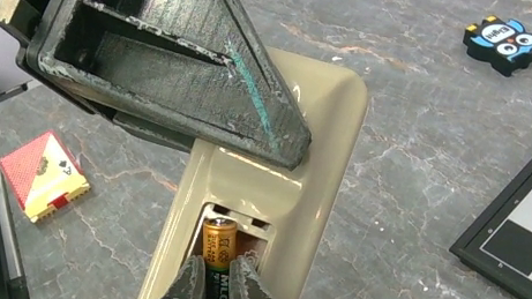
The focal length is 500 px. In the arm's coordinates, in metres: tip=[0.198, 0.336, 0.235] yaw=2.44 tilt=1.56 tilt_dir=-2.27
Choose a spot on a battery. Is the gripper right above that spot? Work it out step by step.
Battery: at (218, 260)
Spot straight below the gripper: (218, 265)
Offset right in the image ≈ 0.002 m
Offset up in the image ≈ -0.002 m
Image right, in the arm's axes = (cos(yaw), sin(yaw)) = (cos(2.44), sin(2.44)) = (-0.764, 0.645)
Image up, in the arm's axes = (-sin(yaw), cos(yaw)) = (-0.645, -0.764)
Move = offset right × image right + offset up × image up = 0.002 × (-0.764, 0.645) + (-0.002) × (-0.645, -0.764) = (0.000, 0.003) m
New position = tip + move = (0.198, 0.336) + (0.000, 0.003) = (0.198, 0.339) m
Length of the move = √(0.000² + 0.003²) = 0.003 m
Lined up (within 0.02 m)? 0.003 < 0.02, so yes
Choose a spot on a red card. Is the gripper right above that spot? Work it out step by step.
Red card: at (42, 173)
Spot straight below the gripper: (218, 265)
Offset right in the image ≈ -0.214 m
Offset up in the image ≈ 0.254 m
Image right, in the arm's axes = (cos(yaw), sin(yaw)) = (cos(2.44), sin(2.44)) = (-0.764, 0.645)
Image up, in the arm's axes = (-sin(yaw), cos(yaw)) = (-0.645, -0.764)
Move = offset right × image right + offset up × image up = -0.214 × (-0.764, 0.645) + 0.254 × (-0.645, -0.764) = (0.000, -0.332) m
New position = tip + move = (0.198, 0.336) + (0.000, -0.332) = (0.198, 0.004) m
Length of the move = √(0.000² + (-0.332)²) = 0.332 m
Lined up (within 0.02 m)? 0.332 ≥ 0.02, so no
